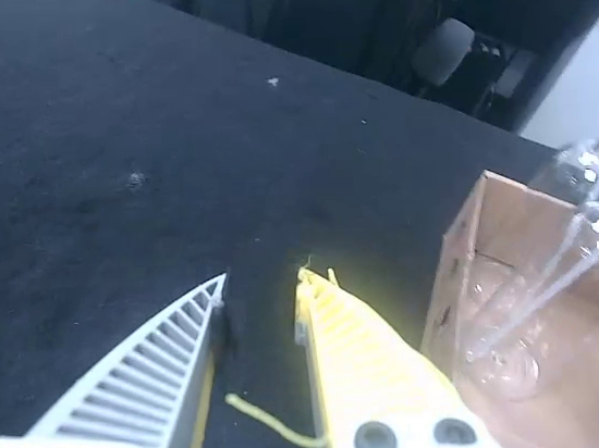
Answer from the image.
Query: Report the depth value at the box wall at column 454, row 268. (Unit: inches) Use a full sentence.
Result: In this image, the depth of the box wall at column 454, row 268 is roughly 9.3 inches.
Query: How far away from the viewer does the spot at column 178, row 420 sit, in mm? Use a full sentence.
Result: Along the camera's viewing axis, the spot at column 178, row 420 is 85 millimetres out.
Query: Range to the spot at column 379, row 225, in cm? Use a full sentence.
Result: The distance between the lens and the spot at column 379, row 225 is 28.9 centimetres.
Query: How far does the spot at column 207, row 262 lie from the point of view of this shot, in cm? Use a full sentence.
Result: The spot at column 207, row 262 has a depth from the camera of 23.9 centimetres.
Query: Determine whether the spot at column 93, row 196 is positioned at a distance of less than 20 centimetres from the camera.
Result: no
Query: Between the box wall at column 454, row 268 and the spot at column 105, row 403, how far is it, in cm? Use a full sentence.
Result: The vector from the spot at column 105, row 403 to the box wall at column 454, row 268 has a length of 18.7 centimetres.
